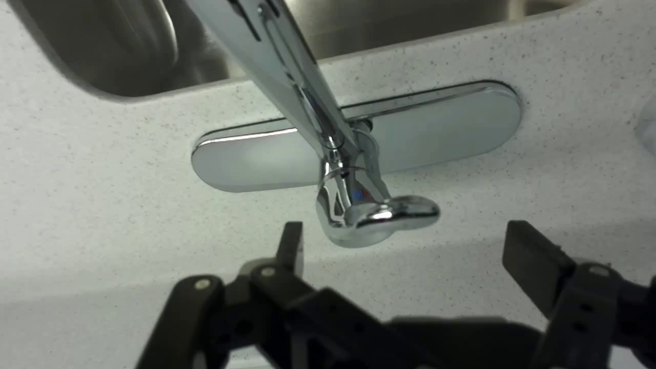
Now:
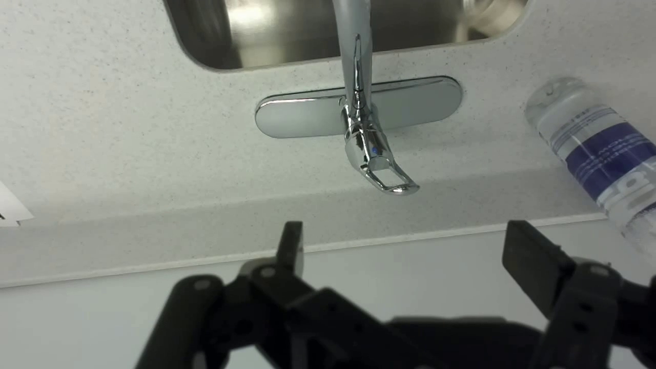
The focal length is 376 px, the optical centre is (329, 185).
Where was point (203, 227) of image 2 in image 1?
[150, 315]
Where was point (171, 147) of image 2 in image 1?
[92, 210]
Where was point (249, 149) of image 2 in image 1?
[199, 208]
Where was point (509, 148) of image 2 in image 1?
[608, 188]
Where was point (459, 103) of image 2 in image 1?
[519, 124]
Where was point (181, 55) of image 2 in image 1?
[60, 80]
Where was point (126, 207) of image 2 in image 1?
[61, 284]
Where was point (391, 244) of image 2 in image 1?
hidden
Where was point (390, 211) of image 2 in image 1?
[414, 293]
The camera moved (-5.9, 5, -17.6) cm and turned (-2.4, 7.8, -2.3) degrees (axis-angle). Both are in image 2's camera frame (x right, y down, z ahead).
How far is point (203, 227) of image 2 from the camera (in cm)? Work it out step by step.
In image 1: (150, 315)
Lens distortion: small
With the camera's turn undone = (150, 315) rotated by (2.4, -7.8, 2.3) degrees = (80, 298)
Shift in x = 80 - 203 = -123 px
Pixels from centre = 80 - 329 = -249 px
Depth = (focal length × move right - pixels from centre × move ahead) / shift = (376 × (-5.9) - (-249) × (-17.6)) / (-123) = (-2218.4 - 4382.4) / (-123) = -6600.8 / (-123) = 53.7 cm
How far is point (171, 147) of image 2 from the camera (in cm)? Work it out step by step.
In image 1: (92, 210)
Lens distortion: small
With the camera's turn undone = (92, 210) rotated by (2.4, -7.8, 2.3) degrees = (13, 184)
Shift in x = 13 - 171 = -158 px
Pixels from centre = 13 - 329 = -316 px
Depth = (focal length × move right - pixels from centre × move ahead) / shift = (376 × (-5.9) - (-316) × (-17.6)) / (-158) = (-2218.4 - 5561.6) / (-158) = -7780 / (-158) = 49.2 cm
